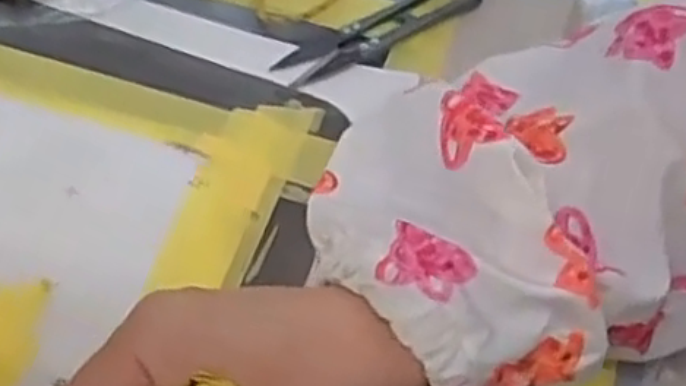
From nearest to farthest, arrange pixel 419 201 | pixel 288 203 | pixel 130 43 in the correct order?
pixel 419 201, pixel 288 203, pixel 130 43

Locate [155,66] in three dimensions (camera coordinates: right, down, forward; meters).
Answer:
(-0.081, -0.055, 0.397)

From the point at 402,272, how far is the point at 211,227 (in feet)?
0.38

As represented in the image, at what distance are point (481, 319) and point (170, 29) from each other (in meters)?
0.22

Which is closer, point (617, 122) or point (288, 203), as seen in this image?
point (617, 122)

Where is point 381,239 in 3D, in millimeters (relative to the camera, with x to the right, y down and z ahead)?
(11, 13, 272)

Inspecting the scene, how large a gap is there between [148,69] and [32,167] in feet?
0.21

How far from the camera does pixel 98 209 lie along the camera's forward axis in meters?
0.36

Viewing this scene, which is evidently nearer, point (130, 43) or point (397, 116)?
point (397, 116)

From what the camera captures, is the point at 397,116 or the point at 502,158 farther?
the point at 397,116

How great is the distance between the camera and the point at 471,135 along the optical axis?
0.28 meters

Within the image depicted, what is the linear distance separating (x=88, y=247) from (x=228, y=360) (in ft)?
0.40

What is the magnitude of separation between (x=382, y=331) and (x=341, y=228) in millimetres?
39

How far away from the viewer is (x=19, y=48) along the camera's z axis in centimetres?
40.0

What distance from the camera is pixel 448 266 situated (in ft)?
0.85

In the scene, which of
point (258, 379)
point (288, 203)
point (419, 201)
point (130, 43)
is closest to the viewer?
point (258, 379)

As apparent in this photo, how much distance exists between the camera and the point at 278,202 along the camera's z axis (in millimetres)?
359

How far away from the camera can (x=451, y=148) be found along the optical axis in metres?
0.28

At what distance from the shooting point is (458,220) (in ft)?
0.90

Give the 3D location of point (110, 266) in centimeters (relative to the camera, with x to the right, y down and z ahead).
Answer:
(-8.6, 2.7, 34.2)

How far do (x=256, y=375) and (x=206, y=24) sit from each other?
0.698ft

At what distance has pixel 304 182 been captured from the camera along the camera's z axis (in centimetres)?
36.5

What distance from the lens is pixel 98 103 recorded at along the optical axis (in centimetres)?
38.3
